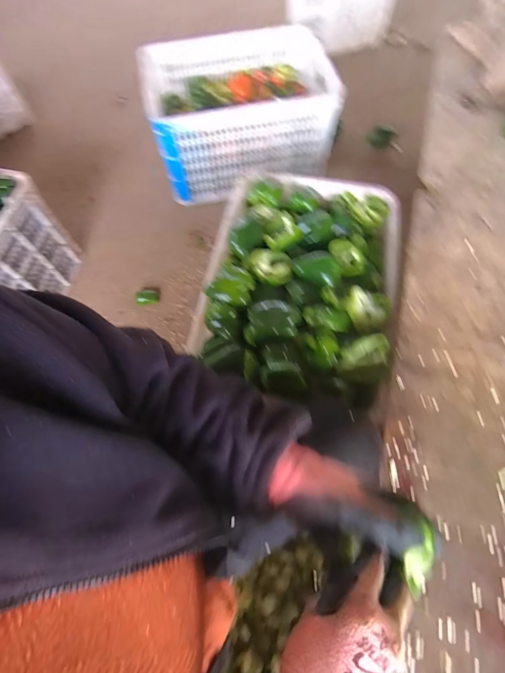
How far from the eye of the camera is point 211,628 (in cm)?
33.2

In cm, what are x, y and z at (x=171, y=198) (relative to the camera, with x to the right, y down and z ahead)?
(-26.9, -46.0, 106.1)

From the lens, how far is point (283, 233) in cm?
62.4

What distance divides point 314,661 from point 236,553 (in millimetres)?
176

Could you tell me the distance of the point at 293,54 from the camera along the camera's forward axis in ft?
3.405

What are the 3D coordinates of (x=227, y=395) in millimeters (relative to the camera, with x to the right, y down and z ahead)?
(-25, 58, 312)

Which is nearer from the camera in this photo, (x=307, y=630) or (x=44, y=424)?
(x=44, y=424)

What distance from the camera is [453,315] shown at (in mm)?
498

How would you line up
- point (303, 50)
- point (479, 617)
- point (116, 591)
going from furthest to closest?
1. point (303, 50)
2. point (479, 617)
3. point (116, 591)

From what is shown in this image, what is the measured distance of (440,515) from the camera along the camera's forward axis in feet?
1.315

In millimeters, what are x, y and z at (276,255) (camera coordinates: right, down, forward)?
(46, -156, 611)

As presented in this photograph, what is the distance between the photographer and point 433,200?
574mm

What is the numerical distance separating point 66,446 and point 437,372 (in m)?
0.475

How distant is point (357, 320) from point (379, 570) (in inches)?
15.20

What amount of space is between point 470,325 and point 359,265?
0.217 m

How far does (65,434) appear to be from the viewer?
0.602ft

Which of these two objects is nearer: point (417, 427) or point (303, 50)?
point (417, 427)

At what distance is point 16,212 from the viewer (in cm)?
73.2

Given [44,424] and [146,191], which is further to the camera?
[146,191]

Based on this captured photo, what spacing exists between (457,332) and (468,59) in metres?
0.589

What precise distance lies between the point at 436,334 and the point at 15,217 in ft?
2.967

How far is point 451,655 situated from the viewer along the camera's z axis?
0.349 meters

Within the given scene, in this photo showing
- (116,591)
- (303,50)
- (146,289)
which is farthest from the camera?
(303,50)
